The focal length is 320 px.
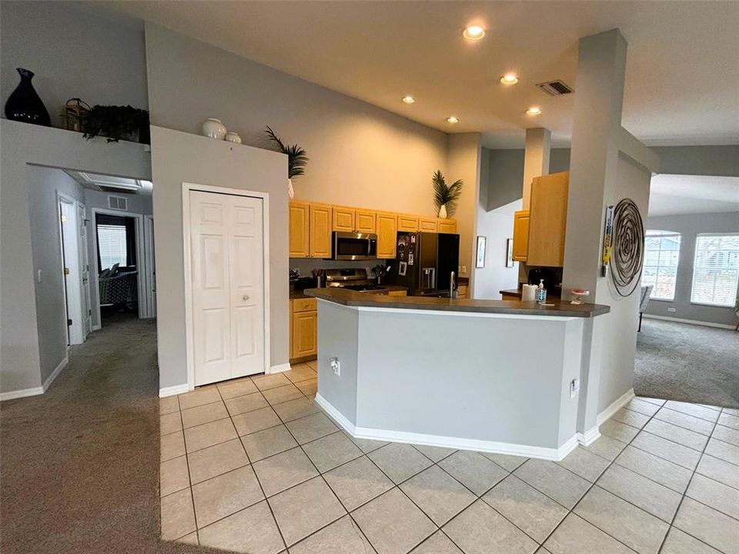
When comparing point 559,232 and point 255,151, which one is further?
point 255,151

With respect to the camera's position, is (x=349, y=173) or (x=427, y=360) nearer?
(x=427, y=360)

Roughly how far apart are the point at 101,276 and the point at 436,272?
699 cm

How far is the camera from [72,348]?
4.50 meters

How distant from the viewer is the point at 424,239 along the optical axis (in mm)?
5125

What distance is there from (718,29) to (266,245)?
14.6ft

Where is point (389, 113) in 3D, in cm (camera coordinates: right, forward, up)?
(32, 512, 263)

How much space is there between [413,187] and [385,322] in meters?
3.76

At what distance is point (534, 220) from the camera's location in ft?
10.6

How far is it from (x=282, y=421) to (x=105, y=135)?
126 inches

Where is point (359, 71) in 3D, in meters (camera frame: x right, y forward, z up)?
(-0.12, 3.77, 2.43)

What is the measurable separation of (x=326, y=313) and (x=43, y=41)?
3.73 m

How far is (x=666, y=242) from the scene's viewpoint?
312 inches

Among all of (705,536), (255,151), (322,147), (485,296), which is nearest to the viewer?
(705,536)

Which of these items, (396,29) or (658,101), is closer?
(396,29)

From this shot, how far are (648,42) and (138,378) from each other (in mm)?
6053

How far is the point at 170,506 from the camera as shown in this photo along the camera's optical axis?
1.85 m

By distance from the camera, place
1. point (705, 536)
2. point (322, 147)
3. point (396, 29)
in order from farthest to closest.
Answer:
point (322, 147) → point (396, 29) → point (705, 536)

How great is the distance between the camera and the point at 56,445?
2393mm

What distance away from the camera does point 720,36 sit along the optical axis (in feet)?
8.71

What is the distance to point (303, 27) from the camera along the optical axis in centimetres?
298

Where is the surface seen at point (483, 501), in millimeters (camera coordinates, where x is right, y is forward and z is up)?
(688, 1919, -1350)

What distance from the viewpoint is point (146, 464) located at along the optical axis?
2.21 metres
